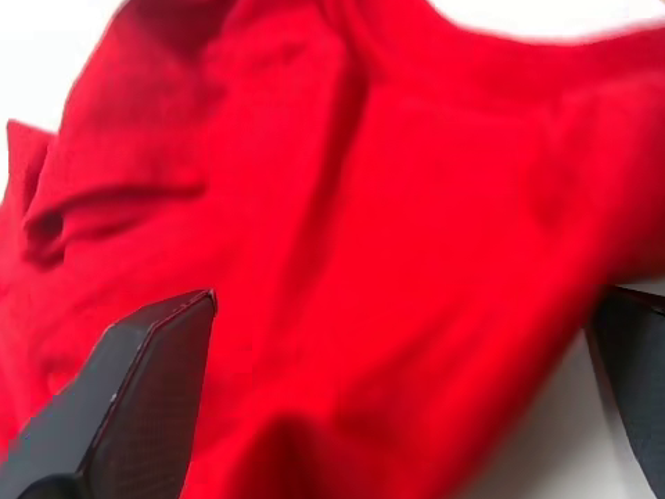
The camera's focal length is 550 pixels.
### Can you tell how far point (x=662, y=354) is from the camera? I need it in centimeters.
7.6 centimeters or so.

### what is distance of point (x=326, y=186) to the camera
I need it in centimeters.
13.4 centimeters.

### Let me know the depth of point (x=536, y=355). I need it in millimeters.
Around 83 millimeters.

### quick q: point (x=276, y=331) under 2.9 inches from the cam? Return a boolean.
false

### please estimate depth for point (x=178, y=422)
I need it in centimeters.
About 7.9 centimeters from the camera.

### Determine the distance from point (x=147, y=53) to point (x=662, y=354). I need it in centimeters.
I'd say 18.2 centimeters.

